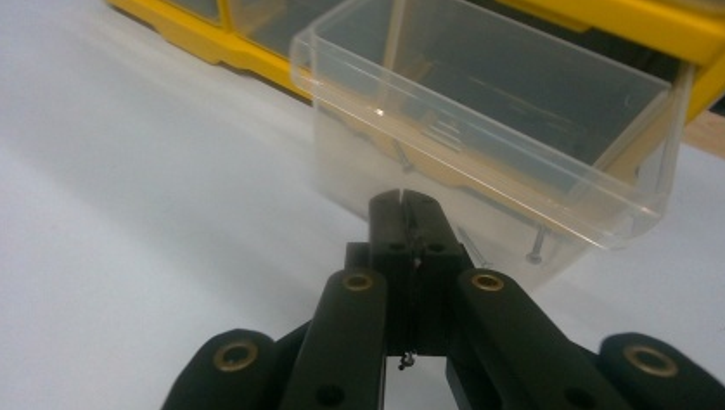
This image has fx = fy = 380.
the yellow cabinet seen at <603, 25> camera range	14 cm
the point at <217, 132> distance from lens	24 cm
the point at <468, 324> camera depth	7 cm
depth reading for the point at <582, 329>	19 cm
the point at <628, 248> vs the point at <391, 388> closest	the point at <391, 388>
